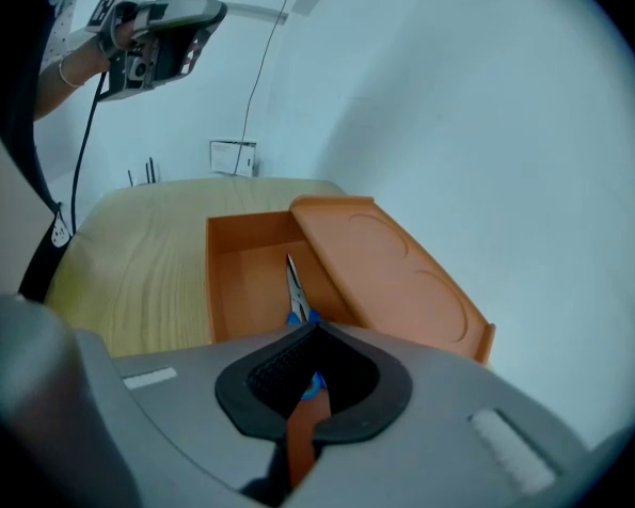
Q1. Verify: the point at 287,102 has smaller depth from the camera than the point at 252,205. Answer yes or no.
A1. no

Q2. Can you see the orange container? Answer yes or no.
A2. yes

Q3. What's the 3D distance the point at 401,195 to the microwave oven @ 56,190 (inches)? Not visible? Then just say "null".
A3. null

